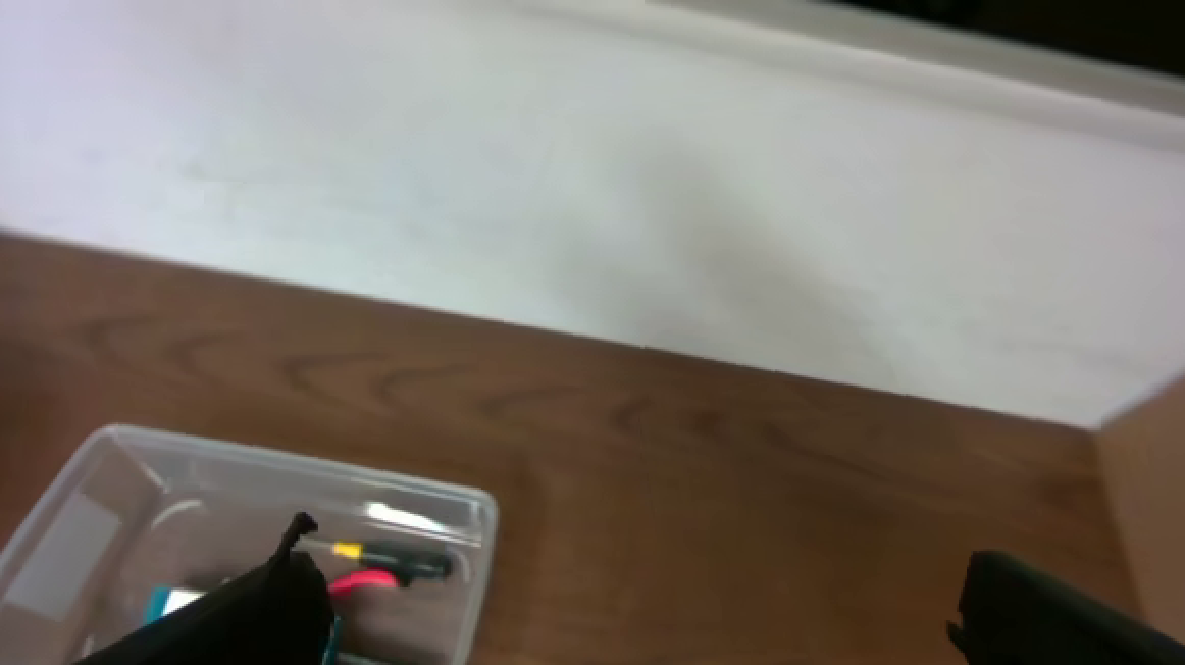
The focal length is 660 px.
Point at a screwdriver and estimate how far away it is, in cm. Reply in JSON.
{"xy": [410, 561], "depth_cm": 56.5}
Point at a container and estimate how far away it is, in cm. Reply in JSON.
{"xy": [166, 508], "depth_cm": 57.4}
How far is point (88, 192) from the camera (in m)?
0.637
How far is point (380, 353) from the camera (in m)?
0.692
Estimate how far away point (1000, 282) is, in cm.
59.4
